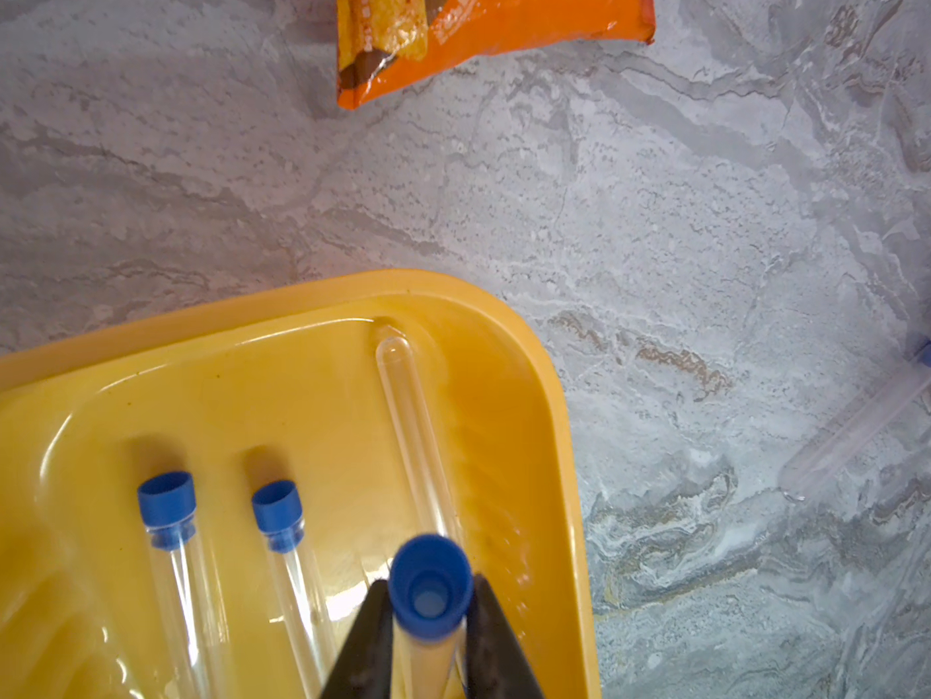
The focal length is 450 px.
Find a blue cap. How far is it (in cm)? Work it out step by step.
Pixel: (429, 585)
Opposite edges: (388, 581), (471, 593)
Span in pixels = √((471 - 388)² + (593 - 581)²) = 84 px
Physical span ≈ 1.6 cm
Depth = focal length · physical span / span in pixels = 450 · 1.6 / 84 = 8.6 cm
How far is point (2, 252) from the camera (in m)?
0.127
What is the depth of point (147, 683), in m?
0.158
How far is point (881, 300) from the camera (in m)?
0.275
